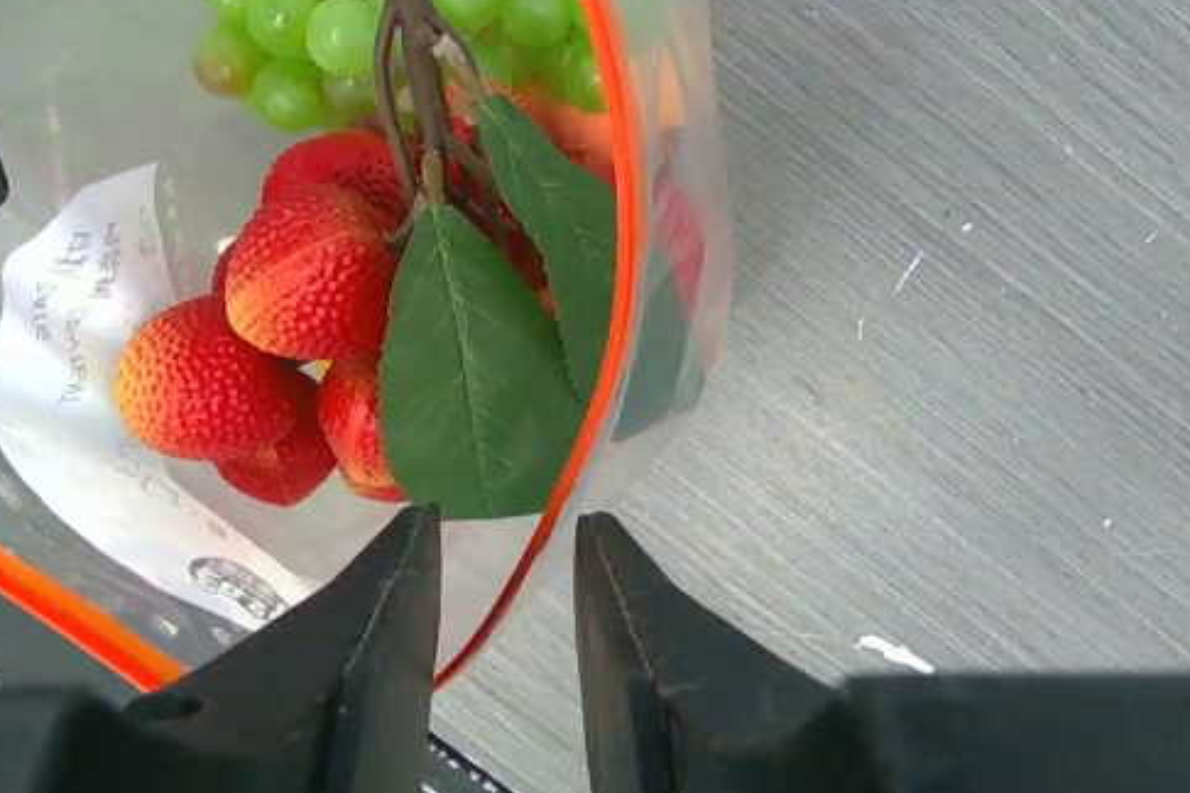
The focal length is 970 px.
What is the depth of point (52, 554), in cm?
41.1
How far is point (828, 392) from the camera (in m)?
0.361
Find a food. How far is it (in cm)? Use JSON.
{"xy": [202, 397], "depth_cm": 20.5}
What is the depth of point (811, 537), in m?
0.374
